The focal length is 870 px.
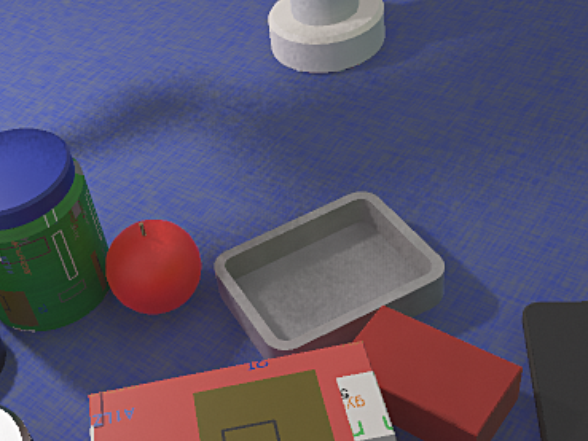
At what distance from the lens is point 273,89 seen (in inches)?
28.58

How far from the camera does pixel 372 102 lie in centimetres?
70.0

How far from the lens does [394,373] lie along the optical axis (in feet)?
1.565

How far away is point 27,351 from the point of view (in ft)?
1.792

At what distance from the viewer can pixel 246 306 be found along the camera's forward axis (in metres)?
0.527

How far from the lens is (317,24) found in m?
0.721

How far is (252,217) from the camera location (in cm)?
61.8
